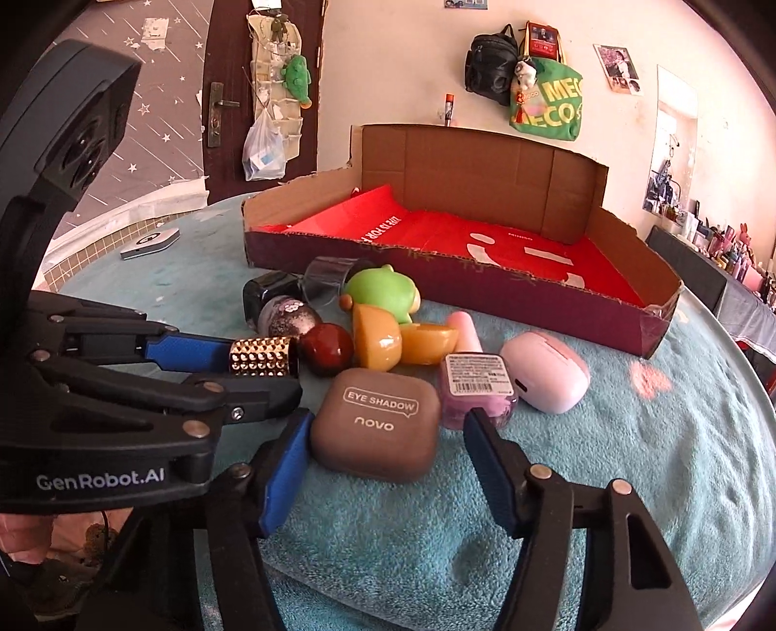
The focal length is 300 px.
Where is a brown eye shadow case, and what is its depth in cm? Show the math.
Position in the image: (376, 425)
Edge pixels: (317, 415), (437, 435)
Span in pixels = √((437 - 317)² + (435 - 415)²) = 122 px
True span ≈ 4.6 cm
Depth = focal length × true span / span in pixels = 300 × 4.6 / 122 = 11.3 cm
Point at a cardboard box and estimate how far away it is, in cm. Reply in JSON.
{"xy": [470, 174], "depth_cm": 35.9}
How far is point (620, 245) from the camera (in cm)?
22.9
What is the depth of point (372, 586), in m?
0.07
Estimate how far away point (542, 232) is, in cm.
36.4
